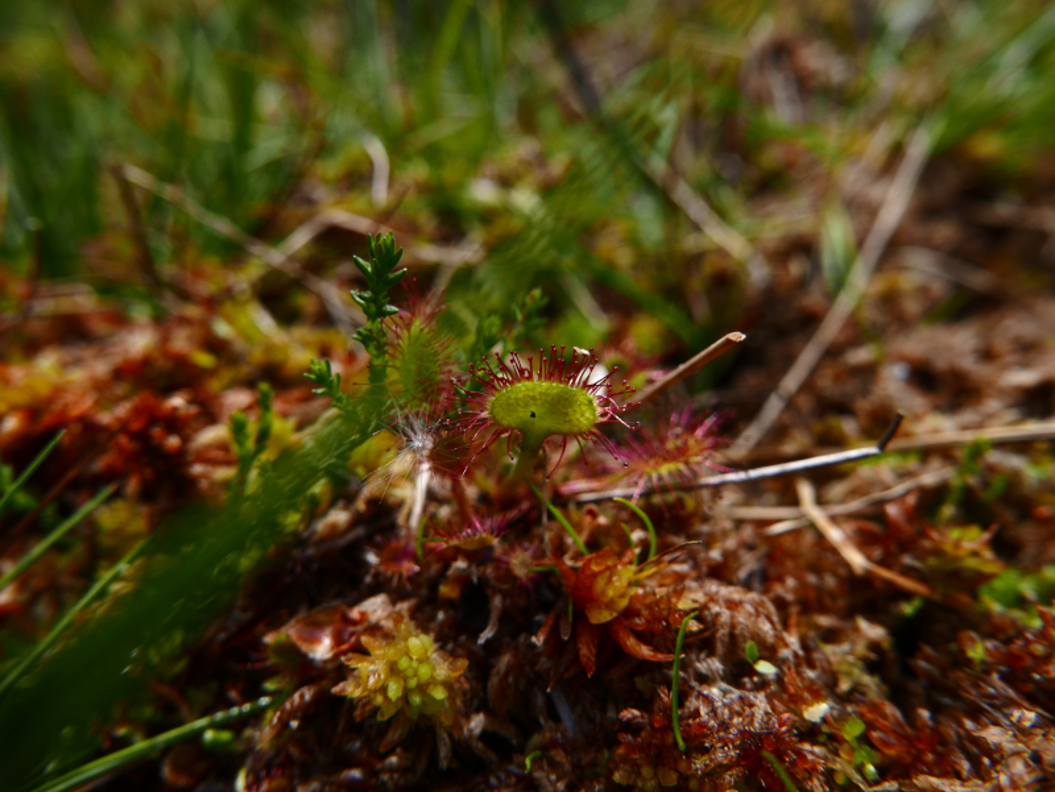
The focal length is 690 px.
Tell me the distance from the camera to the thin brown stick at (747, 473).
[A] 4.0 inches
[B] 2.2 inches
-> B
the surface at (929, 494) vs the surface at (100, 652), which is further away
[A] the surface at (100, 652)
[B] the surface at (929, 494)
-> B
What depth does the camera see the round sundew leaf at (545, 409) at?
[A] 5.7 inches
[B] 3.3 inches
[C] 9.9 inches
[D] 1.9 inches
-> D
